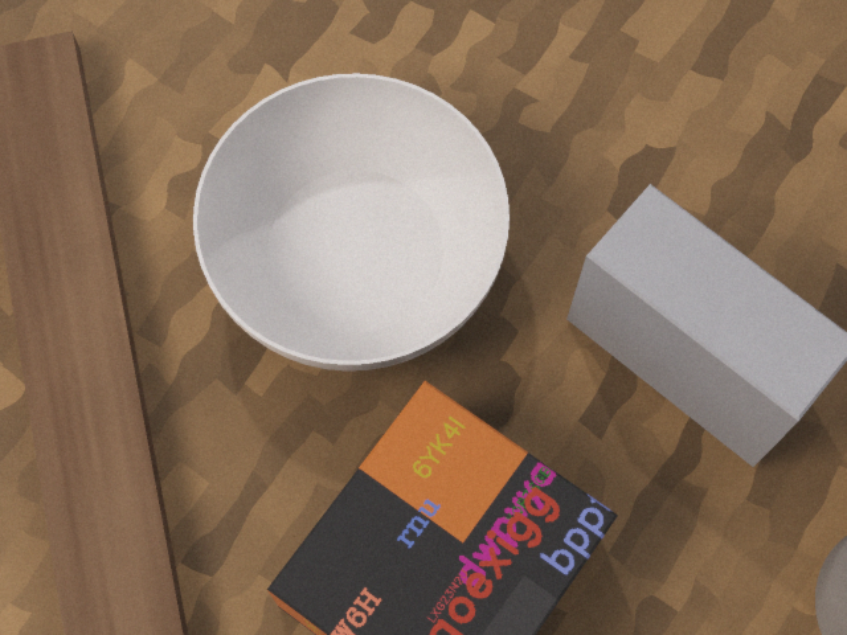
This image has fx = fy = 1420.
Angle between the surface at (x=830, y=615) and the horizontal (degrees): 89
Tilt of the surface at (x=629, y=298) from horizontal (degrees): 89
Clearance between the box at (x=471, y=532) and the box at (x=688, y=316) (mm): 46
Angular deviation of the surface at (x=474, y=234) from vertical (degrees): 45
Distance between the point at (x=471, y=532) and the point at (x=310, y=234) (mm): 114
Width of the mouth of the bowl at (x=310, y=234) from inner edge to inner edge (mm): 89
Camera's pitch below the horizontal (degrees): 71
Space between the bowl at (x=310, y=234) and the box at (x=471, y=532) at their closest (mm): 10
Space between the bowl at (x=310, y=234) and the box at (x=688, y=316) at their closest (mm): 22
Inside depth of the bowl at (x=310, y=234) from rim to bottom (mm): 28
